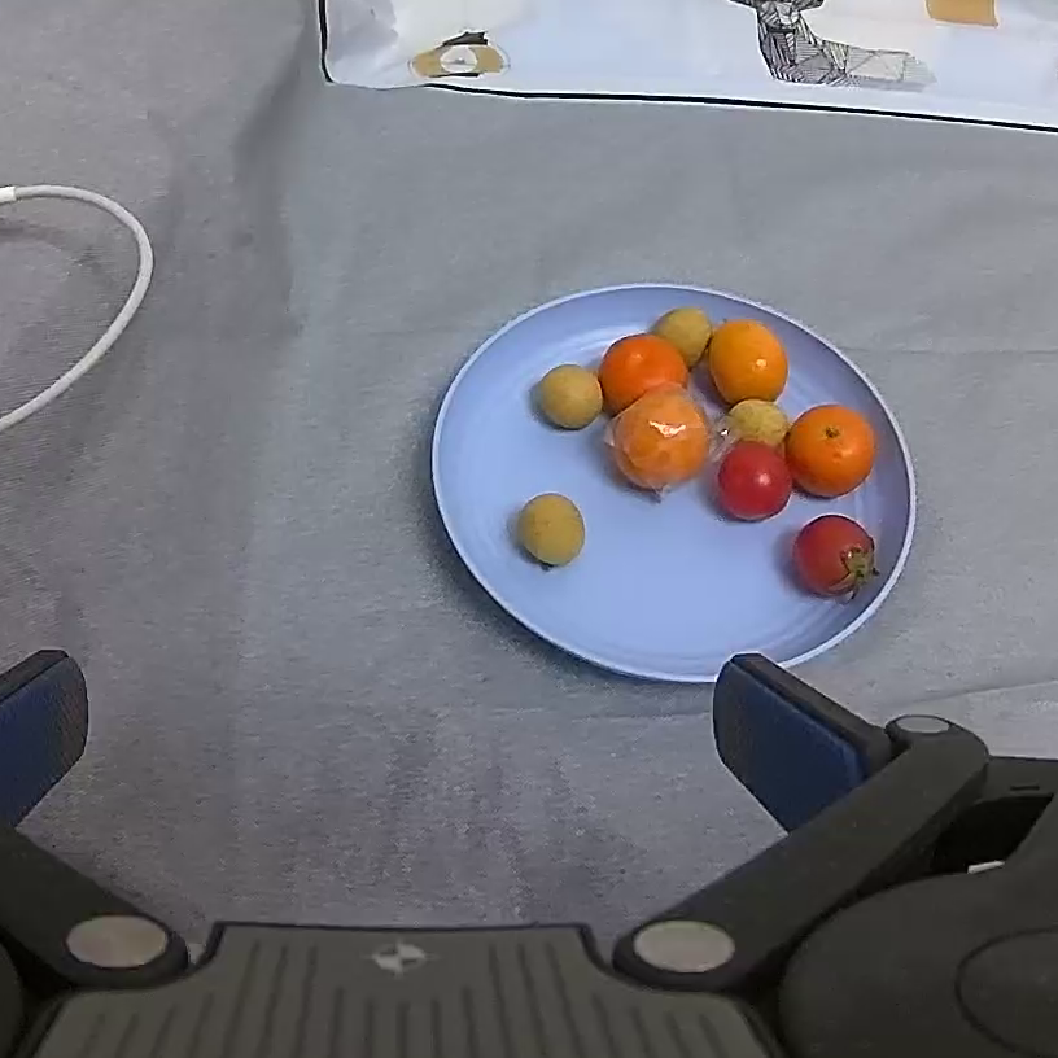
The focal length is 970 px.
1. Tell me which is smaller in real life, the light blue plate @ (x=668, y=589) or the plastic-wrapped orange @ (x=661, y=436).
plastic-wrapped orange
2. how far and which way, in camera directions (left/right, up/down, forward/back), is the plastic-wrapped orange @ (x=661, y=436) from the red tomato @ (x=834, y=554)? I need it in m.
left by 0.060, up by 0.044, forward by 0.034
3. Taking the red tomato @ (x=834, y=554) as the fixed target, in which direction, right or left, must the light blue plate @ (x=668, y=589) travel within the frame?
right
